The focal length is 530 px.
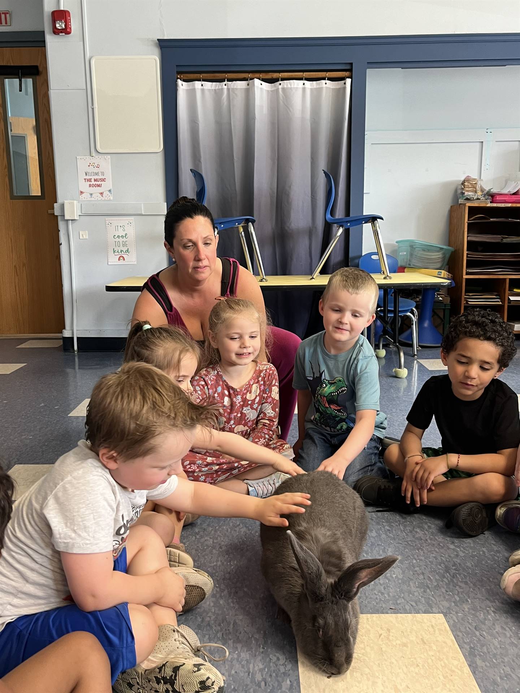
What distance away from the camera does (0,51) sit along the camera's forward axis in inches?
156

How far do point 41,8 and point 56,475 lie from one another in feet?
14.0

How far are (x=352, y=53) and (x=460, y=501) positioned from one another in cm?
323

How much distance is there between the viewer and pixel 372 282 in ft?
5.00

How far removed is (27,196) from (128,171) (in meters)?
0.99

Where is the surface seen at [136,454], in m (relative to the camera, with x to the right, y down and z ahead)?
(-0.19, 0.16, 0.80)

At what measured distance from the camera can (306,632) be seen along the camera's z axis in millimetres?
929

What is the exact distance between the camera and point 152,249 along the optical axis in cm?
378

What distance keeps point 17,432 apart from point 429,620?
1733 millimetres

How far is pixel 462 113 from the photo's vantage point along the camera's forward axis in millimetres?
4398

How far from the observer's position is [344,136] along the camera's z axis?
3.69m

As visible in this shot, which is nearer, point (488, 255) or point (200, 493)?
point (200, 493)

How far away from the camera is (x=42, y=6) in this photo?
385 centimetres

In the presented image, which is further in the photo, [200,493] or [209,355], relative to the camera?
[209,355]

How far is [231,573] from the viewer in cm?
125

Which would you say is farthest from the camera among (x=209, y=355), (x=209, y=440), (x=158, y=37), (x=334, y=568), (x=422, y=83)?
(x=422, y=83)

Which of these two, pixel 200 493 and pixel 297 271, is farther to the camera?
pixel 297 271

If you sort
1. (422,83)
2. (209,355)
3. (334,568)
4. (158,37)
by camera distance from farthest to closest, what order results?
1. (422,83)
2. (158,37)
3. (209,355)
4. (334,568)

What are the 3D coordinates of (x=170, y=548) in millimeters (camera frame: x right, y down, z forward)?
(-203, 458, 1201)

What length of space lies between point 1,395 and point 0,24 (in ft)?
9.62

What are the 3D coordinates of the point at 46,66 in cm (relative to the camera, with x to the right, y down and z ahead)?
(-160, -210, 398)

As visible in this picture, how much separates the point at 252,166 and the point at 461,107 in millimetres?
1965

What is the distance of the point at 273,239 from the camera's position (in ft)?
12.6
